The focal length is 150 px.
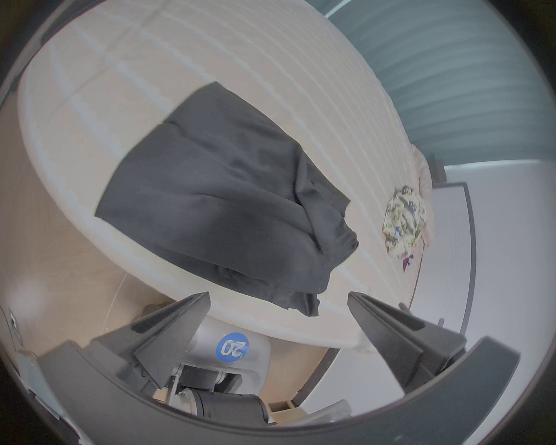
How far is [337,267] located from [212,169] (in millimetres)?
276

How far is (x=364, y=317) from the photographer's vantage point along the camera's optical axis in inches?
2.73

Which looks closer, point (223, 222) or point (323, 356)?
point (223, 222)

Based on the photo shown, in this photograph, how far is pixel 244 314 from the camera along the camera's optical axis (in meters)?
0.181

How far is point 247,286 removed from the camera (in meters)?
0.167

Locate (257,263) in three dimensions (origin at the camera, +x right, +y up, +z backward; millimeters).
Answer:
(-23, -46, -165)

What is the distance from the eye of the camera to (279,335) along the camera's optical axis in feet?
0.714

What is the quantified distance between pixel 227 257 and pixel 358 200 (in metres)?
0.315

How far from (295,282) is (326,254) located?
6.3 centimetres

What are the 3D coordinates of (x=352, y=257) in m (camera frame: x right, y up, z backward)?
(0.168, -0.077, -0.313)

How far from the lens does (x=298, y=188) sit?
0.201 meters

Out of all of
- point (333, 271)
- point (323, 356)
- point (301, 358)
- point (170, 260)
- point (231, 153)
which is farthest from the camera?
point (323, 356)

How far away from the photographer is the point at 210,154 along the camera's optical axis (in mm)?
135

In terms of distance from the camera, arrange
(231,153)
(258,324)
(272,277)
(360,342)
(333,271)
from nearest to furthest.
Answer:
(231,153)
(272,277)
(258,324)
(333,271)
(360,342)

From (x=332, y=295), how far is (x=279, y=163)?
10.32 inches

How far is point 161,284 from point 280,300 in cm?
14.2

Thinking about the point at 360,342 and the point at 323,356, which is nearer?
the point at 360,342

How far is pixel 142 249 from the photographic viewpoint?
0.385 ft

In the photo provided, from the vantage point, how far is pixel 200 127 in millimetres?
132

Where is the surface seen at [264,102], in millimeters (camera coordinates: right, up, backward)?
(-20, 188, -196)

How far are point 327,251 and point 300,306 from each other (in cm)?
9.2

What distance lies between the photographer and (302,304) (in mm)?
210

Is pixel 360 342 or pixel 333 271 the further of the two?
pixel 360 342
